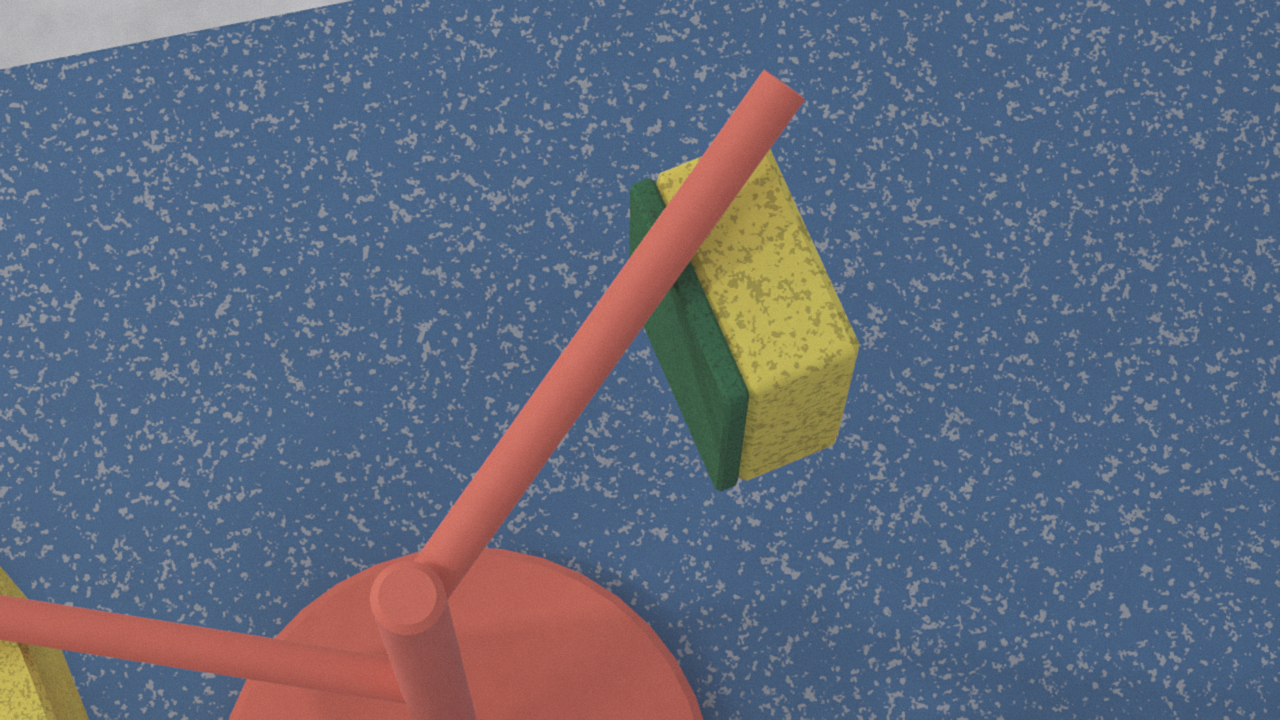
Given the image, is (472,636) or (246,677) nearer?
(246,677)

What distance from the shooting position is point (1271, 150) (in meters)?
1.155

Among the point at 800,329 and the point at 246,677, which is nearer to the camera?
the point at 800,329

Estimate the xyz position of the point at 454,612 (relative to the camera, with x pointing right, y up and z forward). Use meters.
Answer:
(-0.058, -0.079, 1.098)

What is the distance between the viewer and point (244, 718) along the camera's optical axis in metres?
1.089

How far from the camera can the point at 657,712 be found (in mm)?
1090

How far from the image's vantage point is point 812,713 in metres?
1.104

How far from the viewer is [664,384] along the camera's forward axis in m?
1.133

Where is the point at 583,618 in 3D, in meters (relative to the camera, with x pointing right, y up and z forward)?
(-0.018, -0.081, 1.098)

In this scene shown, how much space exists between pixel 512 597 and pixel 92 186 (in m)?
0.199

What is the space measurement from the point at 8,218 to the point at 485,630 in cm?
21.2

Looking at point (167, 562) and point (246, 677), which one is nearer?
point (246, 677)

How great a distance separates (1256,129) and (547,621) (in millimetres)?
289

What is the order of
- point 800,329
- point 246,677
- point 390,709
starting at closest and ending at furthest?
point 800,329 < point 246,677 < point 390,709

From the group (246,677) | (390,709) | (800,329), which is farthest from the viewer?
(390,709)

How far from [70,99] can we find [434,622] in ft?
1.366

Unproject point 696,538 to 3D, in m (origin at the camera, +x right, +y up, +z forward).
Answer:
(0.018, -0.057, 1.119)

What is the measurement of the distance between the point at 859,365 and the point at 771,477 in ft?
0.155

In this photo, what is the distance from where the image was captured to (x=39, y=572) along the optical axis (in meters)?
1.115

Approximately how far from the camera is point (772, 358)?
31.36 inches

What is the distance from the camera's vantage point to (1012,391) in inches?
44.58

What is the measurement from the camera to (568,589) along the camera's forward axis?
3.609ft

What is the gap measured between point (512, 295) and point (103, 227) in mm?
137
